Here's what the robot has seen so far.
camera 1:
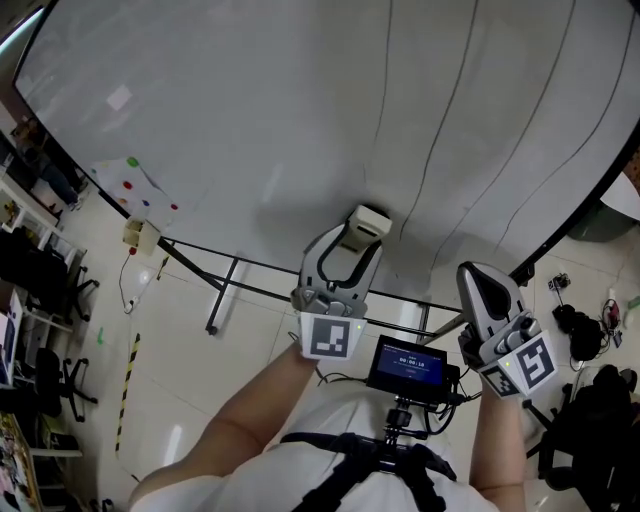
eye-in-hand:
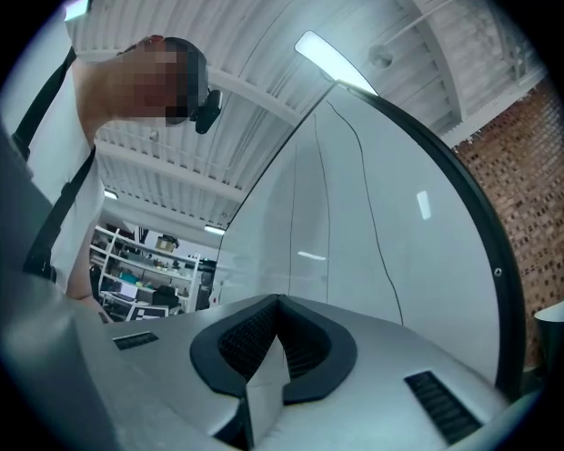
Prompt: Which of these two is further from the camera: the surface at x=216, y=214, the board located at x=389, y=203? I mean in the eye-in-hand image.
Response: The surface at x=216, y=214

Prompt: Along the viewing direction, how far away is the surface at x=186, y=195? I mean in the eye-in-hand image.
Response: Roughly 8.3ft

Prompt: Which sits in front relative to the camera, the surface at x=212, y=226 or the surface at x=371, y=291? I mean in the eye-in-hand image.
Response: The surface at x=371, y=291

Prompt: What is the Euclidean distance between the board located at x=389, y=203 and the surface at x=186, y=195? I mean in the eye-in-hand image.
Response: Roughly 10.8ft

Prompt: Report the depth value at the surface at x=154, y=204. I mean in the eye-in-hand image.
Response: Roughly 8.9ft

